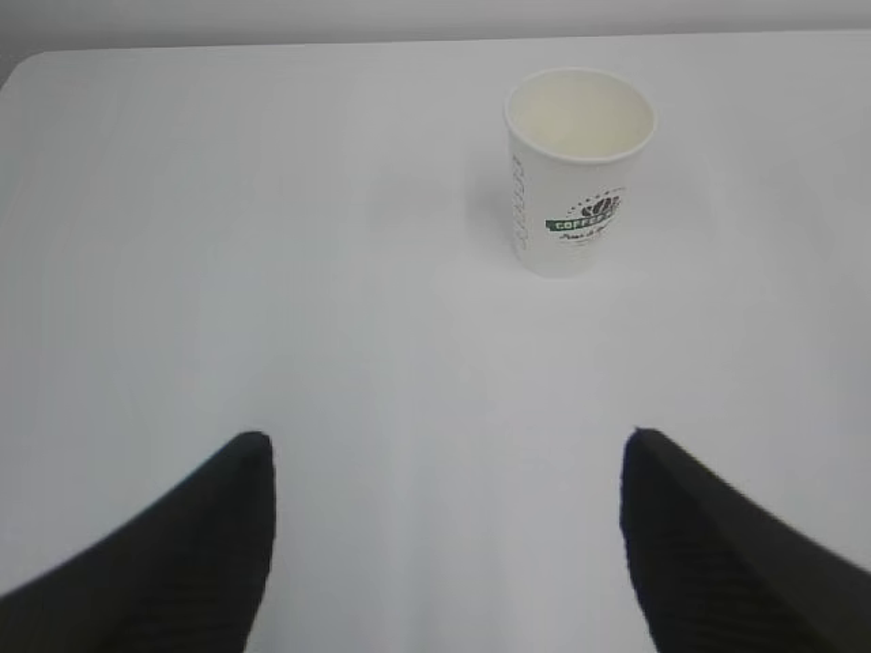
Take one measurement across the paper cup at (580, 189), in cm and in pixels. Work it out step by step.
Real span ≈ 13.0 cm
Edges: (580, 68), (580, 271)
Span in the image = 271 − 68 = 203 px
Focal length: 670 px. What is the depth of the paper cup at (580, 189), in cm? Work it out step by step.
Distance = focal length × real span ÷ span in the image = 670 × 13.0 ÷ 203 = 42.9 cm
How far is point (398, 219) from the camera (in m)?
0.50
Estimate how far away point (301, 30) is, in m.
0.65
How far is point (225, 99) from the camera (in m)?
0.59
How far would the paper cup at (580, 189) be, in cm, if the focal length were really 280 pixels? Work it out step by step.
Distance = focal length × real span ÷ span in the image = 280 × 13.0 ÷ 203 = 17.9 cm
